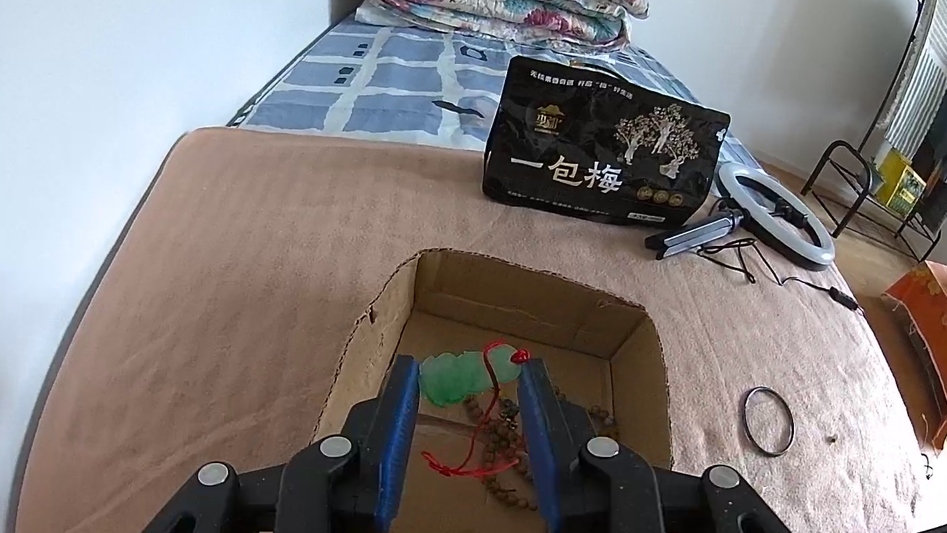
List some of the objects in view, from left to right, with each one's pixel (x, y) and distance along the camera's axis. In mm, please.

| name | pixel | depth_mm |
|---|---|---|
| black snack bag | [582, 142] | 359 |
| white ring light | [735, 180] | 532 |

